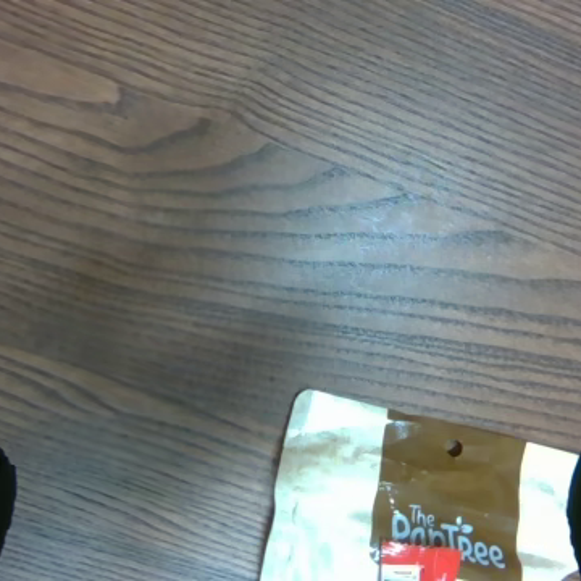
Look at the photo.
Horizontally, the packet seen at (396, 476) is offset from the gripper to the right.
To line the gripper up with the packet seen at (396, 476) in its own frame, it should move 0.05 m right and 0.11 m down.
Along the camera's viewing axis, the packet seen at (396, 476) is 0.25 m out.
